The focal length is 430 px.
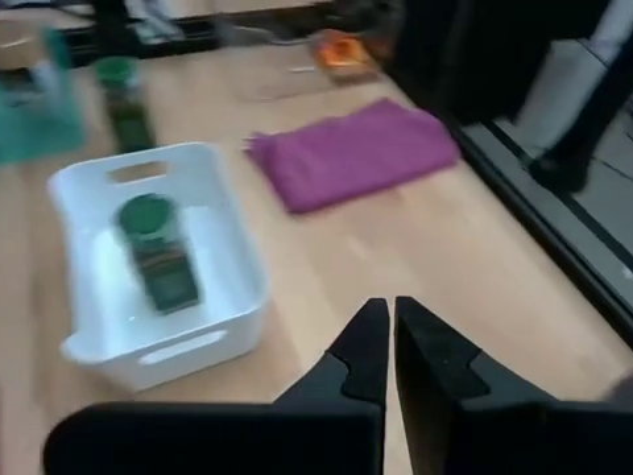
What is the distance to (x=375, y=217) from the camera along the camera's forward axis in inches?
18.84

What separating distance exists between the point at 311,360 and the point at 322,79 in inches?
16.97

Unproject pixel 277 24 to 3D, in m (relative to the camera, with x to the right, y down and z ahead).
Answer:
(-0.063, -0.352, 0.714)

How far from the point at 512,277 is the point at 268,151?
0.31 meters

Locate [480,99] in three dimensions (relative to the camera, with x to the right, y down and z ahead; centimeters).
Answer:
(73.3, -61.3, 185.9)

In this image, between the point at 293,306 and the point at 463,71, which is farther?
the point at 463,71

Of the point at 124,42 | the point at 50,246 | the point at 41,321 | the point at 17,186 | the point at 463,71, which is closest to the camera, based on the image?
the point at 41,321

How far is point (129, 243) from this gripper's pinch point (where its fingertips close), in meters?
0.25

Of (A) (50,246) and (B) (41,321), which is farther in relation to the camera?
(A) (50,246)

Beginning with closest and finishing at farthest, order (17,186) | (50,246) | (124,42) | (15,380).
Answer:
(15,380) → (50,246) → (17,186) → (124,42)

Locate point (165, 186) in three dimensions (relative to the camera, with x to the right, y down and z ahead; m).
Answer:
(-0.148, -0.050, 0.434)

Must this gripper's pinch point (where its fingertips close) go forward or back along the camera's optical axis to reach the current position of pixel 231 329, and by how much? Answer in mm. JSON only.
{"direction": "forward", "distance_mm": 211}

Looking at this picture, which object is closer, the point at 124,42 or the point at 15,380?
the point at 15,380

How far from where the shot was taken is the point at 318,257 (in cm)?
44.1

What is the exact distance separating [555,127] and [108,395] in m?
2.28

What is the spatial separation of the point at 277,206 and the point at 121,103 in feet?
0.61

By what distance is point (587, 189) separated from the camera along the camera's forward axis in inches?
70.57

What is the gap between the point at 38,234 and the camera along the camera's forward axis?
438 mm

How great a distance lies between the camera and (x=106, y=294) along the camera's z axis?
1.302 ft

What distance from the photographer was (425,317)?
0.09 metres

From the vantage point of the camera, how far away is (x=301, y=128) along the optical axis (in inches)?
21.67

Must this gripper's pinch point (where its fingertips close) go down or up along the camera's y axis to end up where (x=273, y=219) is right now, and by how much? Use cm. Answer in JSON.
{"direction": "up", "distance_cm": 3.9}

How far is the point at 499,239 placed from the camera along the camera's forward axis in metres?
0.47

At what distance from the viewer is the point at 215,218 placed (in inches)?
17.98

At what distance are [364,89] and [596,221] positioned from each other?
1.51 metres

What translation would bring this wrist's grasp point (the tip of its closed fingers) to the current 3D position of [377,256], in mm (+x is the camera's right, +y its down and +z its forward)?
(46, 1, 338)

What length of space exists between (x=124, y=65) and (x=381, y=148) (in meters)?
0.29
